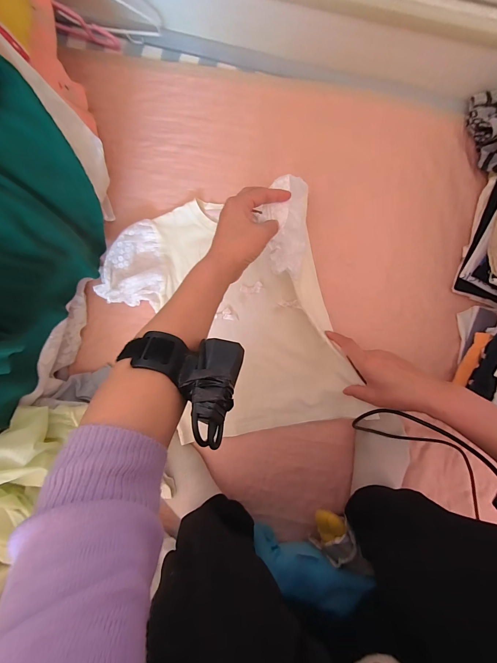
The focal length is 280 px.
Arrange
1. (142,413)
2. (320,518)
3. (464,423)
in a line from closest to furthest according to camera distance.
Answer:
(142,413) → (464,423) → (320,518)

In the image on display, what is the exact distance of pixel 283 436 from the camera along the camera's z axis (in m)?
0.493

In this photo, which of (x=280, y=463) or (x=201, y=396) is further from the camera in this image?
(x=280, y=463)

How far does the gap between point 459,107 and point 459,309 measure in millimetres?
330

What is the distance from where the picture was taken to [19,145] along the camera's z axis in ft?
0.961

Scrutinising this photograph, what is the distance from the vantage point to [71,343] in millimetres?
476

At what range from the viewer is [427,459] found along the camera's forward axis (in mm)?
491

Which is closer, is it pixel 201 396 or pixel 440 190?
pixel 201 396

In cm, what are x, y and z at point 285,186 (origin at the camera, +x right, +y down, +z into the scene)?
(4.9, -19.0, 37.3)

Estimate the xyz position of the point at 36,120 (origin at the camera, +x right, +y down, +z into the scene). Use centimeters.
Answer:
(-22.2, -22.0, 29.7)

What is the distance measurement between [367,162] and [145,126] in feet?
1.238

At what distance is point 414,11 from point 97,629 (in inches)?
26.91

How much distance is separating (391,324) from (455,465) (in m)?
0.267

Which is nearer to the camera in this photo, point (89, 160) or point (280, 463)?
point (89, 160)

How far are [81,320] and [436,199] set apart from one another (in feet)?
2.071

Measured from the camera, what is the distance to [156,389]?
21.9cm

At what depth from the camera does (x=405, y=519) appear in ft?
1.143

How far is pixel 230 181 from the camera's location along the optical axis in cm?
48.3

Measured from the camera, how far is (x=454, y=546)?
0.295 m

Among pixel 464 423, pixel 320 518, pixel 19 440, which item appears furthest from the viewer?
pixel 320 518

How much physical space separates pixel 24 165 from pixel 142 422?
0.306 metres

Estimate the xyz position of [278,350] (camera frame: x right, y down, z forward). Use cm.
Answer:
(5.1, 3.3, 48.8)

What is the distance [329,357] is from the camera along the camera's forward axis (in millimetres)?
468
